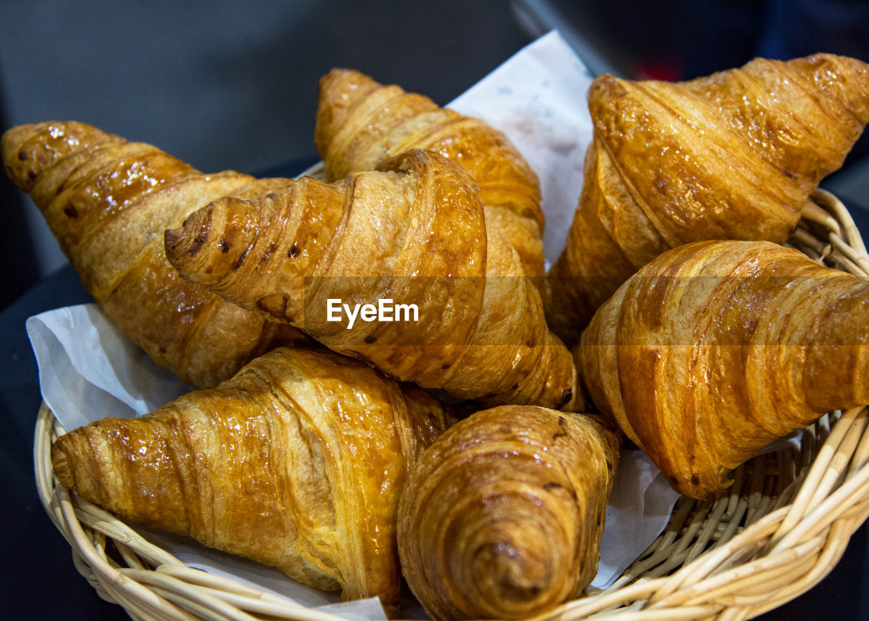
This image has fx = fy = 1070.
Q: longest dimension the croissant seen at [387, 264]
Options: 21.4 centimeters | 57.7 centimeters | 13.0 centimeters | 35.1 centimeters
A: 13.0 centimeters
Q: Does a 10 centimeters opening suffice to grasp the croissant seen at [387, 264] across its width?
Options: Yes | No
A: Yes
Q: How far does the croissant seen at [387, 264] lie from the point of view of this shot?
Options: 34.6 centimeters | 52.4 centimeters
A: 34.6 centimeters
